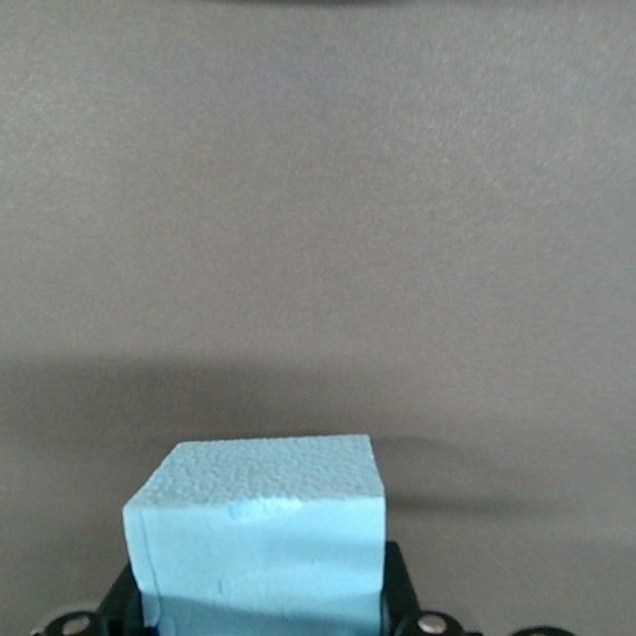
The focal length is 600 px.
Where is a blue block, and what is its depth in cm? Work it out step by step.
Location: (258, 535)
Opposite edges: (140, 585), (380, 585)
Span in the image = 380 − 140 = 240 px
Real span ≈ 5.4 cm
Distance from the camera = focal length × real span ÷ span in the image = 600 × 5.4 ÷ 240 = 13.5 cm
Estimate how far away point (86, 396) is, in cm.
21.2
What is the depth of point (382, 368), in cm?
20.1
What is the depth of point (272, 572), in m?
0.132
